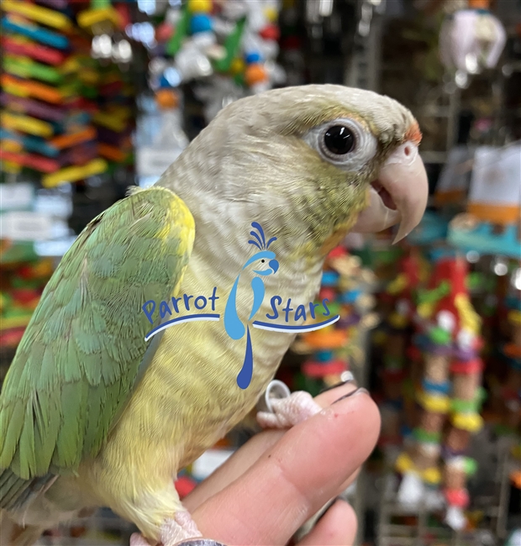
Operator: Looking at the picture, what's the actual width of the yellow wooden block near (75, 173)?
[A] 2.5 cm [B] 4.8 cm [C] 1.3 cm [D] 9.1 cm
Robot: C
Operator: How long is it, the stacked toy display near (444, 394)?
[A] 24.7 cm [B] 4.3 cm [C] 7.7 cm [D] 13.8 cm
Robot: A
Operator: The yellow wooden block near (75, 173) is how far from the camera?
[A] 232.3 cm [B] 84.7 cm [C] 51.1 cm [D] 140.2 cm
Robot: C
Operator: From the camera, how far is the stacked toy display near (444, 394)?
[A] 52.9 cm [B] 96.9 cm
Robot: A
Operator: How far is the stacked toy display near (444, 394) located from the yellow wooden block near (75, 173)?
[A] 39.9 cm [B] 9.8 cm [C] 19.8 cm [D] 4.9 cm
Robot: A
